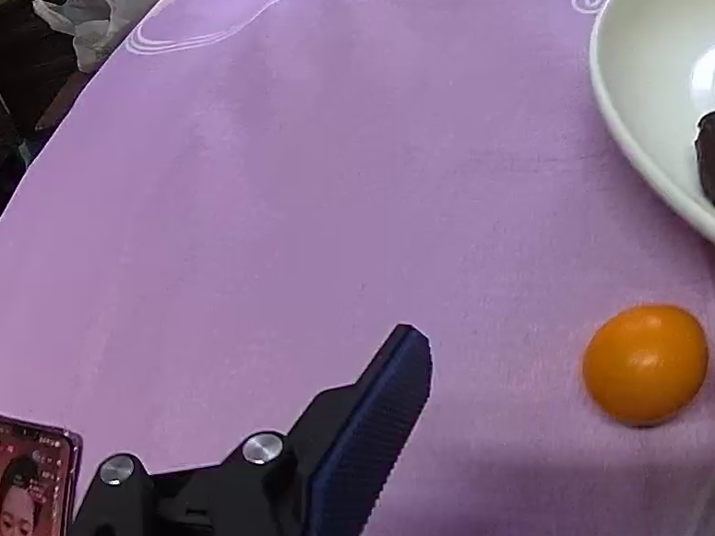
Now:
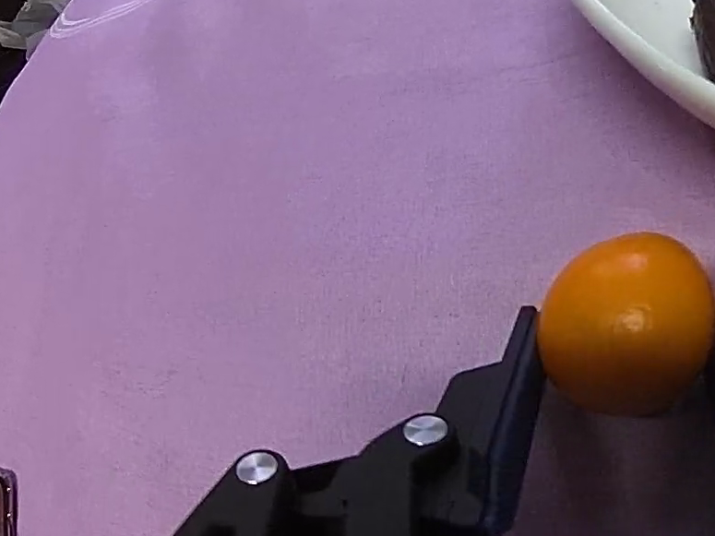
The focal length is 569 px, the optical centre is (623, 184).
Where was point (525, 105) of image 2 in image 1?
[562, 194]
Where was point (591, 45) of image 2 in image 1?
[616, 151]
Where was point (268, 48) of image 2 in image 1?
[348, 110]
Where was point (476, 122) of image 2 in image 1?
[523, 204]
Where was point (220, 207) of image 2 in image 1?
[307, 243]
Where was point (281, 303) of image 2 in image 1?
[360, 327]
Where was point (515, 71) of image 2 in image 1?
[556, 164]
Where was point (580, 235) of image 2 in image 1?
[596, 302]
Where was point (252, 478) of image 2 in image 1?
on the gripper
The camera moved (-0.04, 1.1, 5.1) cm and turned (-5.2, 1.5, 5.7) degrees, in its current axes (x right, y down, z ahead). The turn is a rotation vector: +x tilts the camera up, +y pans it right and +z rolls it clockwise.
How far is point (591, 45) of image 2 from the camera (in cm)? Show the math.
In image 1: (616, 151)
Lens distortion: small
Corrected for the turn = (616, 151) rotated by (5.2, -1.5, -5.7) degrees = (595, 100)
Disparity in y = 100 − 45 = 55 px
Pixels from centre = 100 − 184 = -84 px
Depth = (focal length × move down − pixels from centre × move ahead) / disparity = (569 × 1.1 − (-84) × 5.1) / 55 = (625.9 − (-428.4)) / 55 = 1054.3 / 55 = 19.2 cm
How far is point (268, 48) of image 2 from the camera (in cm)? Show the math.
In image 1: (348, 110)
Lens distortion: too large to triangulate
Depth ≈ 19.4 cm
